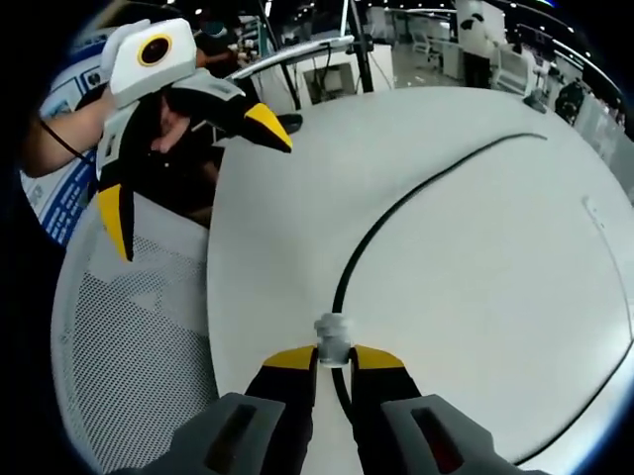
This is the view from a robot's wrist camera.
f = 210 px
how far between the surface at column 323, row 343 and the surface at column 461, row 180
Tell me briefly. Roughly 229 millimeters in a straight line.
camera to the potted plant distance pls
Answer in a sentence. I can't answer that: there isn't a potted plant in the photo.
